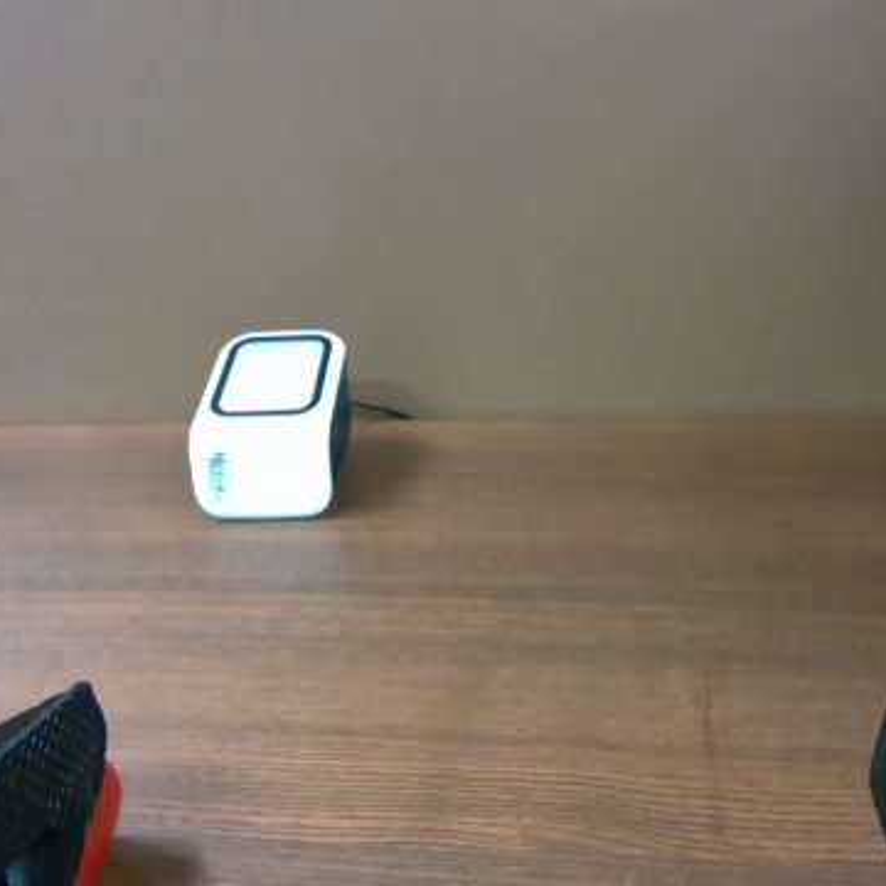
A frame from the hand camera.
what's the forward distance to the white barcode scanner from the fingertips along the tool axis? Around 0.38 m forward.
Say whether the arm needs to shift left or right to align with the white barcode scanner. From what I can see, left.
